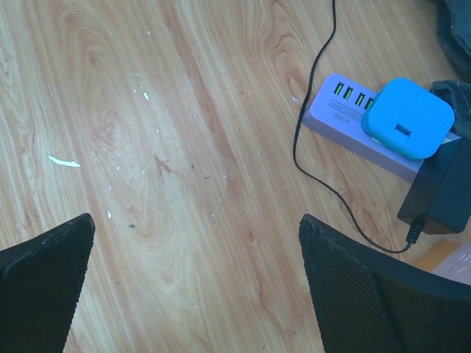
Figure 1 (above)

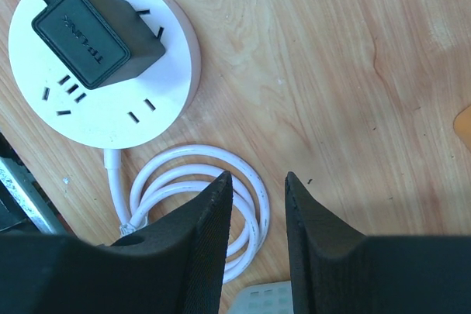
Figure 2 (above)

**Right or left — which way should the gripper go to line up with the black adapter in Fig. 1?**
right

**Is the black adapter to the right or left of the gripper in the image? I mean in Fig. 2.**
left

